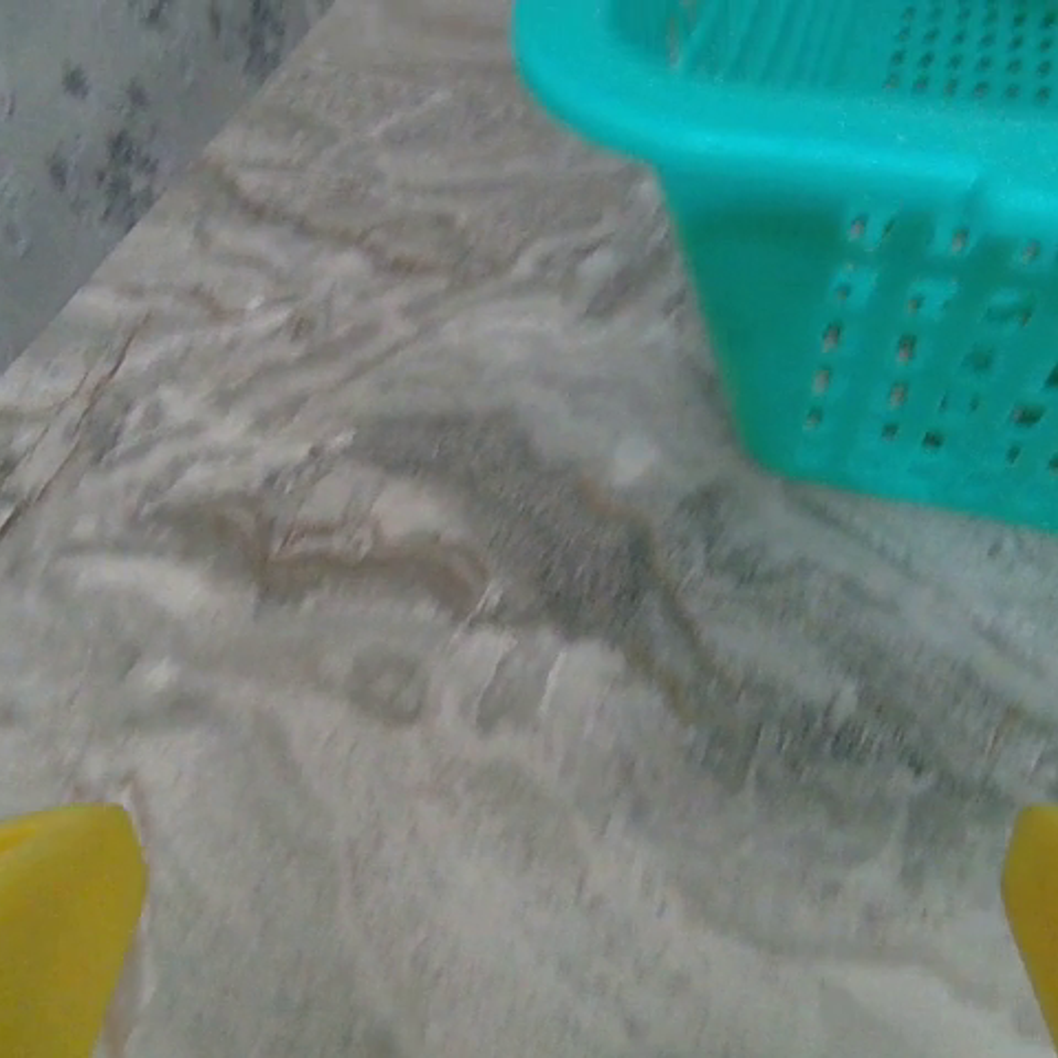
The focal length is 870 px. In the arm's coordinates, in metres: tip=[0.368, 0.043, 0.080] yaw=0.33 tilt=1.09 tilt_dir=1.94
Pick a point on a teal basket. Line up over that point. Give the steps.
Teal basket: pixel (966, 214)
Where the gripper would land: (598, 966)
Error right in the picture ≈ 0.043 m
Error up in the picture ≈ 0.050 m
Picture right, in the arm's axes = (cos(yaw), sin(yaw)) = (cos(0.33), sin(0.33)) = (0.946, 0.324)
Picture up, in the arm's axes = (-sin(yaw), cos(yaw)) = (-0.324, 0.946)
Move = error right × picture right + error up × picture up = 0.043 × (0.946, 0.324) + 0.050 × (-0.324, 0.946) = (0.024, 0.061) m
New position = tip + move = (0.368, 0.043) + (0.024, 0.061) = (0.392, 0.104) m
Length of the move = √(0.024² + 0.061²) = 0.066 m
Lined up already (within 0.02 m)? 0.066 ≥ 0.02, so no
